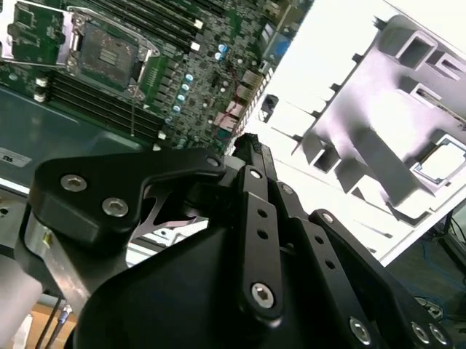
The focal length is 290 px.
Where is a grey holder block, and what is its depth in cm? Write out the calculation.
Location: (410, 46)
Edges: (389, 32), (427, 58)
Apparent size = √((427 − 389)² + (58 − 32)²) = 46 px
True size ≈ 4.9 cm
Distance = focal length × true size / apparent size = 290 × 4.9 / 46 = 30.9 cm
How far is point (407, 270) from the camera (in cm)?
170.0
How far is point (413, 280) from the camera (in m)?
1.75
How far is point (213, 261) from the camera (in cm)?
7.8
